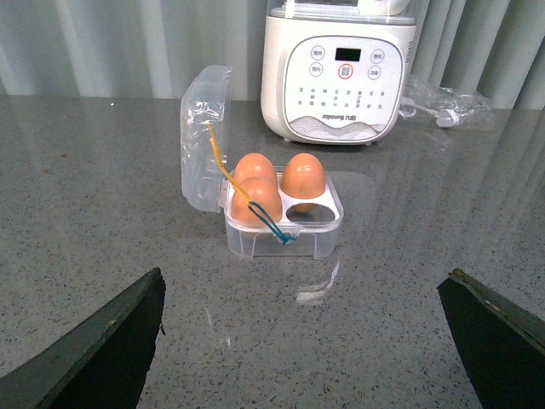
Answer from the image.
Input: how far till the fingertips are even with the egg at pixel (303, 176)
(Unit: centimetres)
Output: Estimated 20.5 centimetres.
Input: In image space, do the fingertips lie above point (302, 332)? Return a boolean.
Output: True.
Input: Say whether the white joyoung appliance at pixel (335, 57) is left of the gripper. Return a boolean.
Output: False
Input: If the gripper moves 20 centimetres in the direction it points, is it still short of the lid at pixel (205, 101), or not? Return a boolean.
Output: False
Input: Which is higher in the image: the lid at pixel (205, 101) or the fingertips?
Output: The lid at pixel (205, 101) is higher in the image.
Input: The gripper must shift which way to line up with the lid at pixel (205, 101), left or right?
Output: The lid at pixel (205, 101)? left.
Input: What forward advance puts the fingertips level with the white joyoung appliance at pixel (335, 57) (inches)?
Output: I'd say 14.9 inches.
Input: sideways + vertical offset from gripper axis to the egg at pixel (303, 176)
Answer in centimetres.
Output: The alignment correction needed for the egg at pixel (303, 176) in the tool frame is 2.0 centimetres to the right and 5.9 centimetres down.
